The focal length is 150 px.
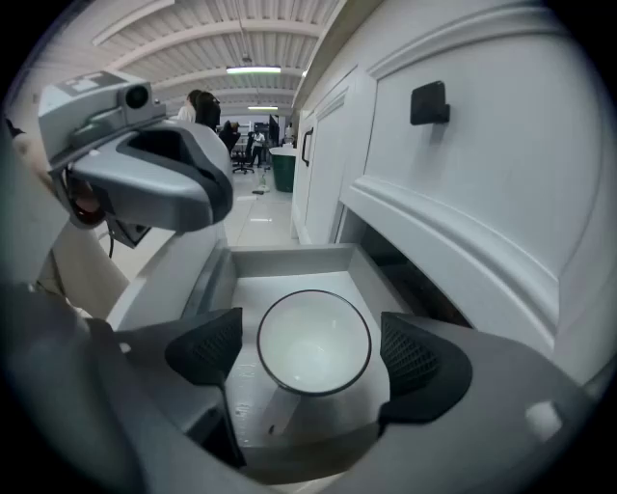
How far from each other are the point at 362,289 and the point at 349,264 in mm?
57

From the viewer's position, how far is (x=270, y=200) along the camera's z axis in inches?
70.17

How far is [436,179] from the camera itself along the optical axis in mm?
78

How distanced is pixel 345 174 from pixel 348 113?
0.102 meters

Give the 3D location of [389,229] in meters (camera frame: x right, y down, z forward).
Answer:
(0.073, -0.014, 0.122)

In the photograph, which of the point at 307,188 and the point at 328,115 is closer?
the point at 328,115

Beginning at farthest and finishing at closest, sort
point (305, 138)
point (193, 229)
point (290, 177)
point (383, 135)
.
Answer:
1. point (290, 177)
2. point (305, 138)
3. point (383, 135)
4. point (193, 229)

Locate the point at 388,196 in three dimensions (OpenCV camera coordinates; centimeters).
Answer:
(7.3, -4.5, 12.1)

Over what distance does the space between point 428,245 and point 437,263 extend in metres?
0.014

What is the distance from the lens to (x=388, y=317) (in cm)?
6.9

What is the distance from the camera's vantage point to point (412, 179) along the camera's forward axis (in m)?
0.099

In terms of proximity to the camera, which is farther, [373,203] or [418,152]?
[373,203]

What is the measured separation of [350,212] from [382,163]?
111 millimetres

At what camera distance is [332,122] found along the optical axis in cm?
24.2

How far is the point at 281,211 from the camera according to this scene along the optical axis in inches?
59.67

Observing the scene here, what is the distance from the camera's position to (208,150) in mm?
60

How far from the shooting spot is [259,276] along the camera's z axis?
9.51 inches
